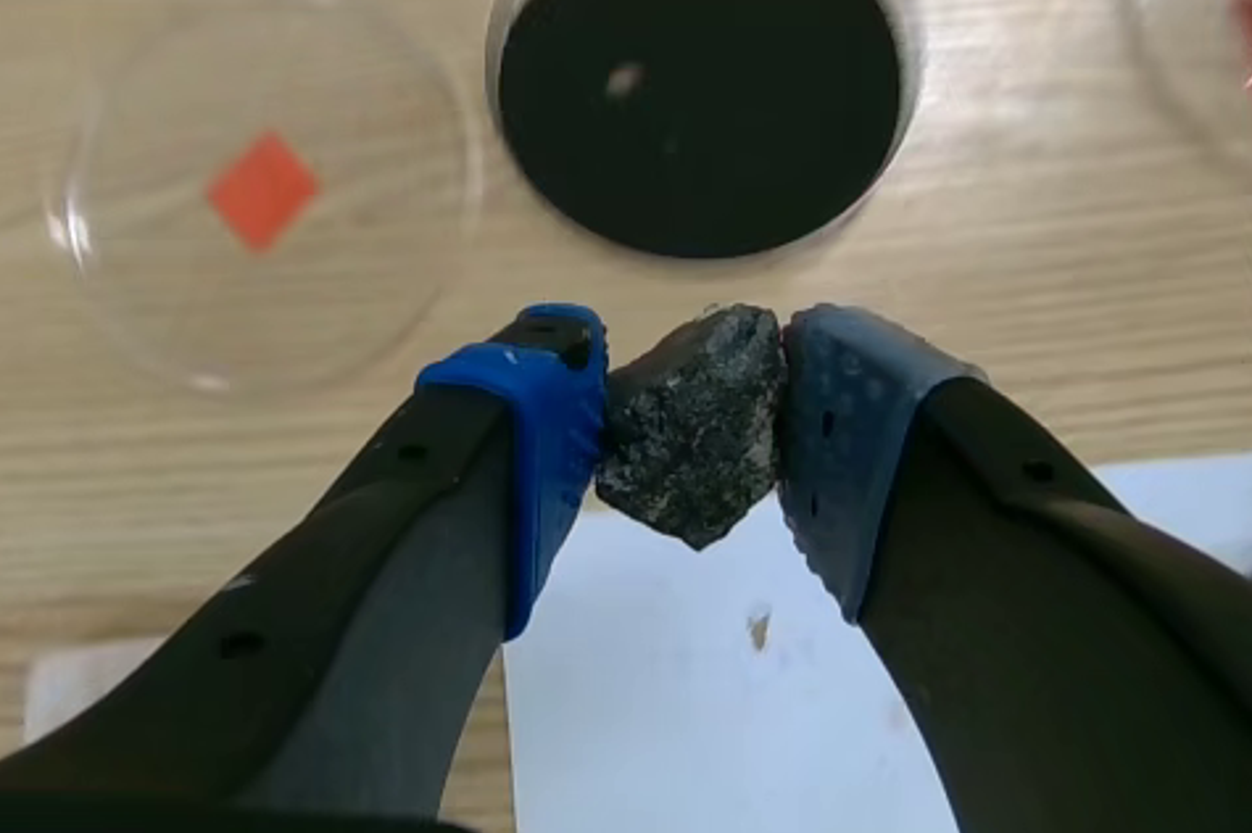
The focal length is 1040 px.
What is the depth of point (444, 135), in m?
0.215
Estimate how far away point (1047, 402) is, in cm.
20.0
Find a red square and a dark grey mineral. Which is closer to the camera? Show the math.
Red square: at (262, 185), depth ≈ 21.7 cm
Dark grey mineral: at (689, 425), depth ≈ 13.7 cm
Depths: 13.7 < 21.7
Closer to the camera: dark grey mineral
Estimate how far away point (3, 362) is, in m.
0.216
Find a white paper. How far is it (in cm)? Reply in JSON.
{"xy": [778, 715], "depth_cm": 19.6}
